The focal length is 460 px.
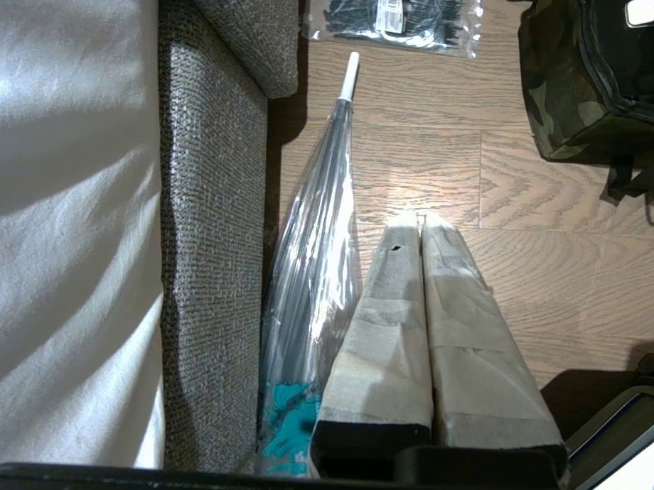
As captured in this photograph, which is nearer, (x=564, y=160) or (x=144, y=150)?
(x=144, y=150)

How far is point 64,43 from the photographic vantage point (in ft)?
0.646

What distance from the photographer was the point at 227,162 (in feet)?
1.159

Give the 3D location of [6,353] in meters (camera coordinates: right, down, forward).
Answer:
(-0.122, 0.042, 0.189)

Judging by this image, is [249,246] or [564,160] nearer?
[249,246]

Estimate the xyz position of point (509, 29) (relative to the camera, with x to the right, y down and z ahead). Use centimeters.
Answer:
(23.5, -27.9, 57.3)

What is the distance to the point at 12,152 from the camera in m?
0.184

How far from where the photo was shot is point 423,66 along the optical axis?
0.589 m

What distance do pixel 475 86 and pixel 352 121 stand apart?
16.7 centimetres

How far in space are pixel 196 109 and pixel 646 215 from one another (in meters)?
0.572

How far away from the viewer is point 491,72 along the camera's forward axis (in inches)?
22.80

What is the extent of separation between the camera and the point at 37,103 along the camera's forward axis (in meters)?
0.190

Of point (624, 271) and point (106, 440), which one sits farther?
point (624, 271)

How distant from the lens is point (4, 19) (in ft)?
0.575

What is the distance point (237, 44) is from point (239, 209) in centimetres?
12.9

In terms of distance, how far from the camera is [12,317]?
0.622ft

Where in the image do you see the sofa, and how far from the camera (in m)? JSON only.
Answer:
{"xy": [217, 202], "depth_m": 0.343}

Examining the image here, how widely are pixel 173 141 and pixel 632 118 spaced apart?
0.419 meters
